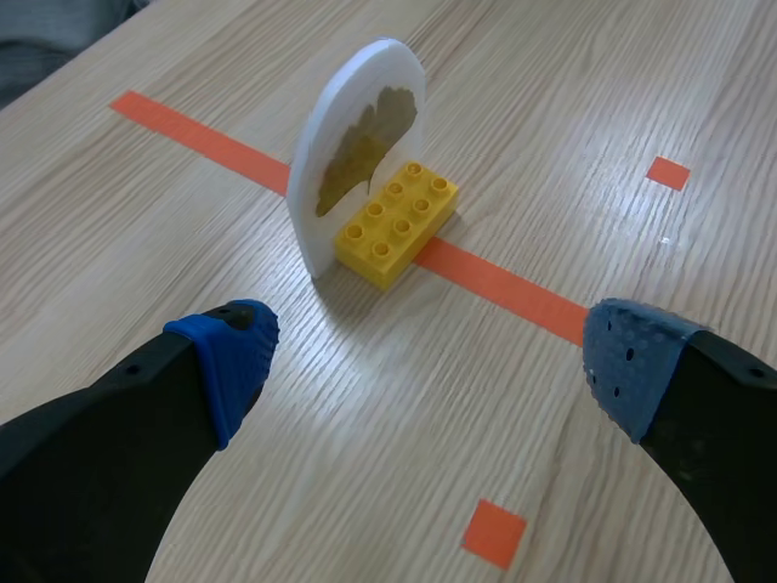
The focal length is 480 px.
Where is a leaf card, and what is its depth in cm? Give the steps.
Position in the image: (357, 158)
Edge pixels: (292, 220), (418, 63)
Apparent size = √((418 - 292)² + (220 - 63)²) = 201 px
Physical size ≈ 8.4 cm
Distance from the camera = focal length × physical size / apparent size = 480 × 8.4 / 201 = 20.1 cm
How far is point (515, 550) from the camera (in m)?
0.182
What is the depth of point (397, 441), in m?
0.204
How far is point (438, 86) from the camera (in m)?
0.310
